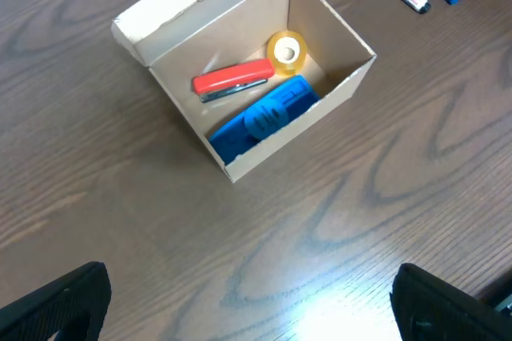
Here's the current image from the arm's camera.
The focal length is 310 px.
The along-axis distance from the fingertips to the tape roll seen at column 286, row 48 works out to 36.0 cm.
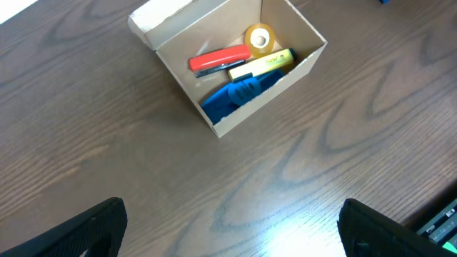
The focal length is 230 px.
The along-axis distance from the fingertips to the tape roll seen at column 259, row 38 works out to 36.0 cm.
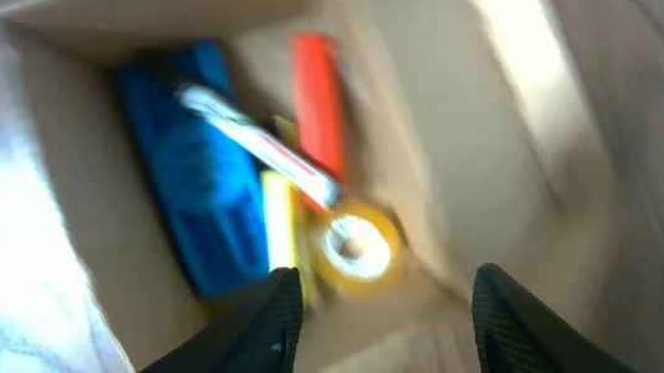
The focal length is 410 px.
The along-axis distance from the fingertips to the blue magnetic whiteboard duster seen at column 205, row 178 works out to 13.1 cm.
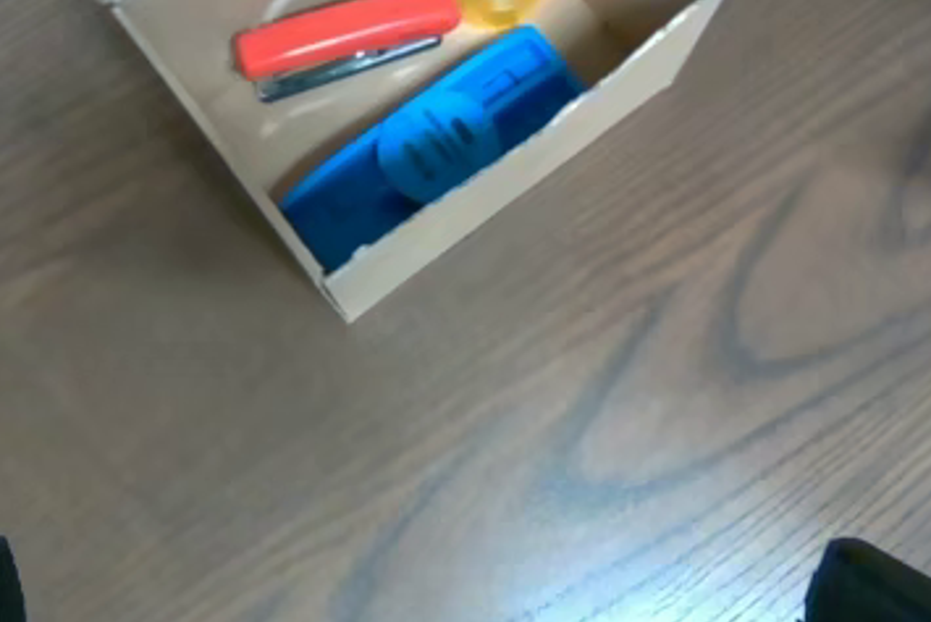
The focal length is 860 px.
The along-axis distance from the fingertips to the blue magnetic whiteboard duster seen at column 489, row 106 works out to 30.1 cm.
